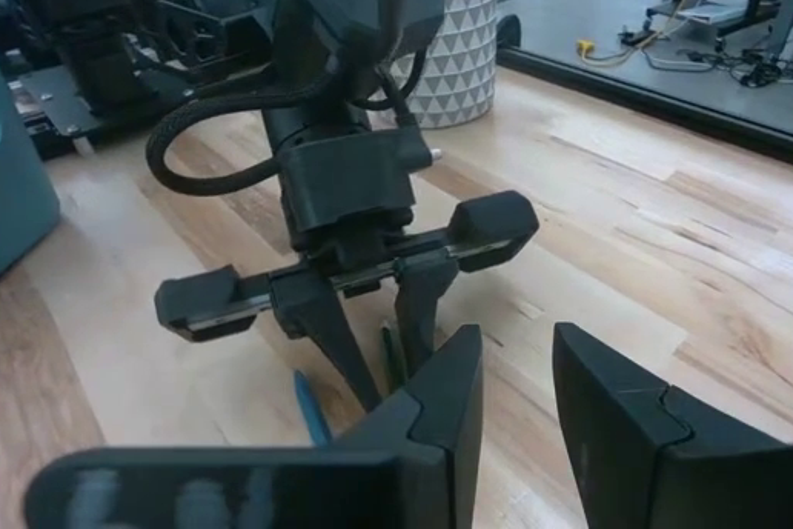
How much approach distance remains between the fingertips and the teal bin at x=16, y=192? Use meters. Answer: About 0.236 meters.
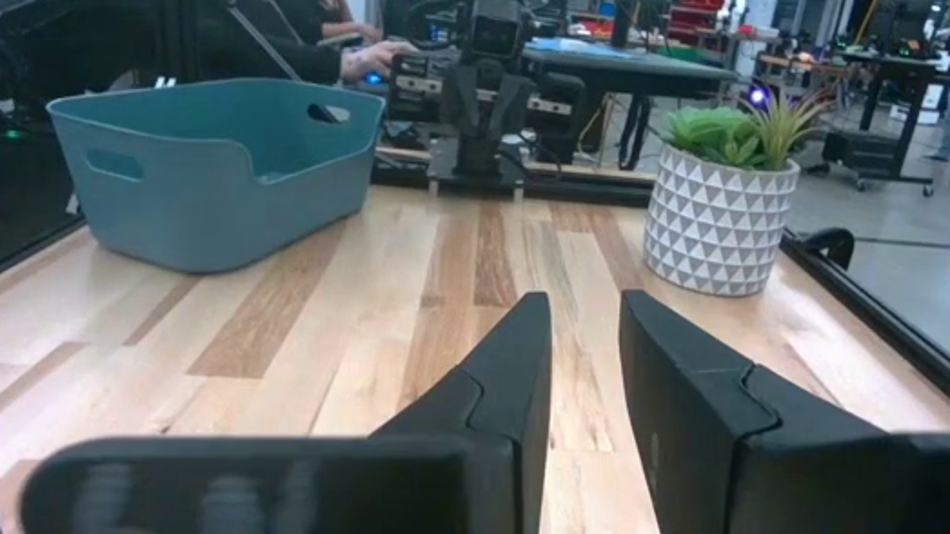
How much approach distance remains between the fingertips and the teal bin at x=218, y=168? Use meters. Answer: About 0.329 meters.
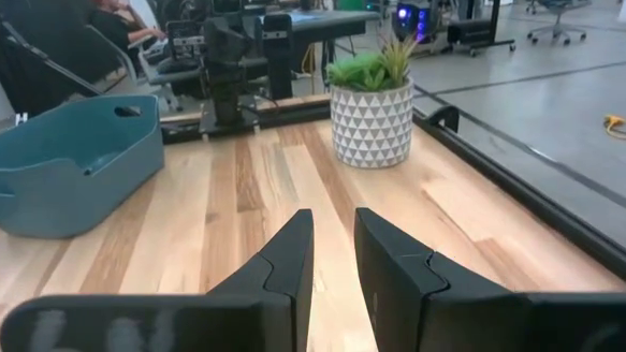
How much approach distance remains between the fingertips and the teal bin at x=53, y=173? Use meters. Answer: About 0.286 meters.
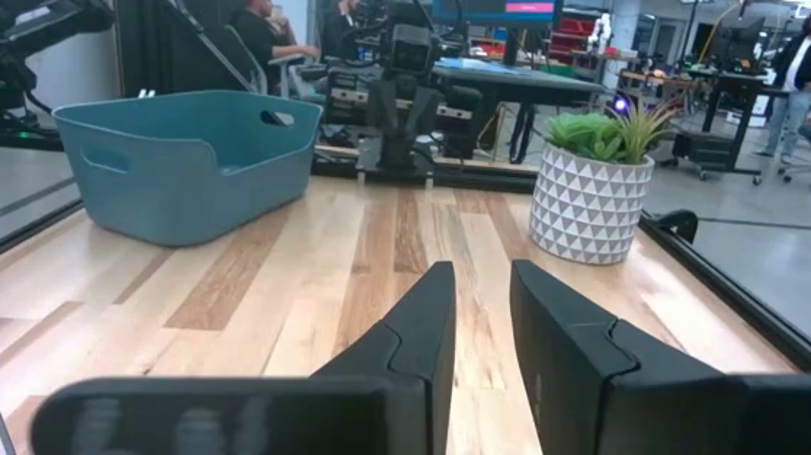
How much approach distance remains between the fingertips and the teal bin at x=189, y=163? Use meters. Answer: About 0.330 meters.
